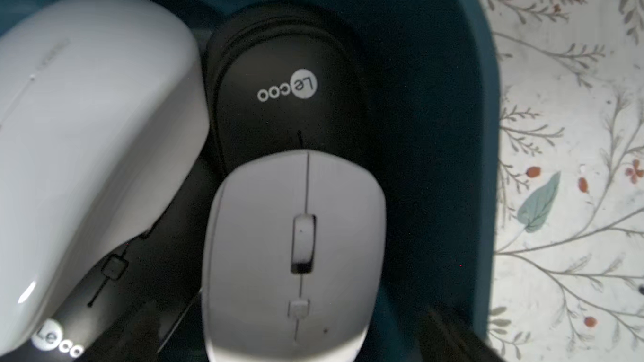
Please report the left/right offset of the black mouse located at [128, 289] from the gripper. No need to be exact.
left 5 cm
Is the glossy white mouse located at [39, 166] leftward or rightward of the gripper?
left
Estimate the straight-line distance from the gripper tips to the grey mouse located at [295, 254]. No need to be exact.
around 2 cm
